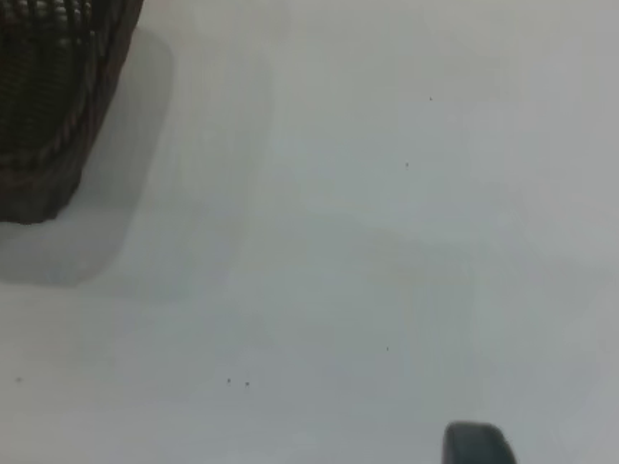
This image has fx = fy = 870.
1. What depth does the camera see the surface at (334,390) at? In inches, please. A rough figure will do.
18 in
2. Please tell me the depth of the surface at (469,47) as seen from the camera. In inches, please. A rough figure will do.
24 in
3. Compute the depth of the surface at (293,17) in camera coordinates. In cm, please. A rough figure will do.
61 cm
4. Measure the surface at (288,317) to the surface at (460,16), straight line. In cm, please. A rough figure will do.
27 cm
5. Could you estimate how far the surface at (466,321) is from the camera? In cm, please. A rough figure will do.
49 cm
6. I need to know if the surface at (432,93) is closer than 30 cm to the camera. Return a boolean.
False
